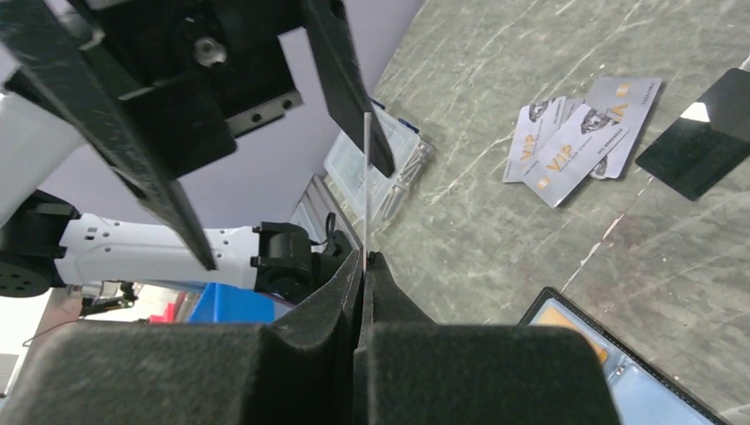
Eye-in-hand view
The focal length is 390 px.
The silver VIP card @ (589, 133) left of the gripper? No
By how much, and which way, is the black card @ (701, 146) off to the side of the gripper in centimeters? Best guess: 22.9 centimetres right.
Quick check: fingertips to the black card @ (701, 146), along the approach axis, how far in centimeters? Around 12.4 centimetres to go.
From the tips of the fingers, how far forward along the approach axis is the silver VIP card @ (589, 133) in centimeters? Roughly 18.2 centimetres.
